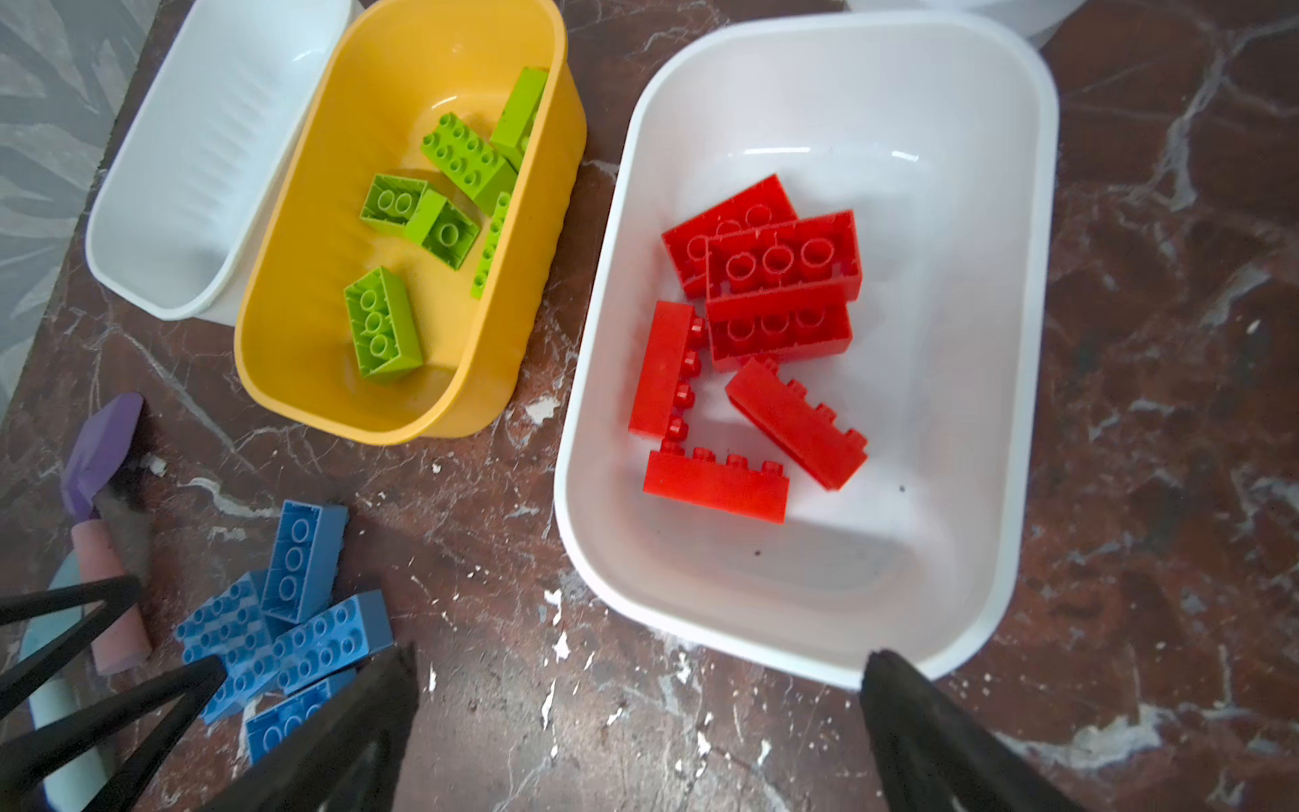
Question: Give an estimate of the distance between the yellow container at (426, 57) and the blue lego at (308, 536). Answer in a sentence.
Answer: My estimate is 29.8 cm.

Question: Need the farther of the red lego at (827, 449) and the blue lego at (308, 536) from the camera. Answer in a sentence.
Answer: That would be the blue lego.

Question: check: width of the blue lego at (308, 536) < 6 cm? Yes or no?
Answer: Yes

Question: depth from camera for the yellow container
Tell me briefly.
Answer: Around 30.2 cm.

